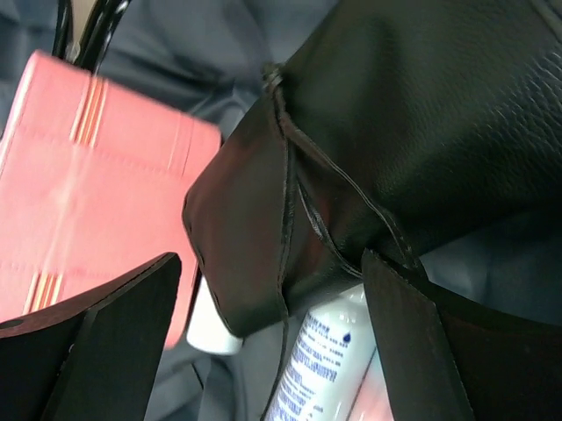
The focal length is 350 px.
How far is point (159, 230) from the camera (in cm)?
25.2
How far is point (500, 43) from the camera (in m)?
0.095
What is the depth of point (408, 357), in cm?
9.5
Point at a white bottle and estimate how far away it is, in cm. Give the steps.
Position in the image: (335, 346)
Opposite edges: (294, 344), (364, 372)
Span in the image = √((364 − 294)² + (372 − 344)²) = 75 px
Actual span ≈ 4.1 cm
Depth = focal length × actual span / span in the image = 350 × 4.1 / 75 = 19.1 cm
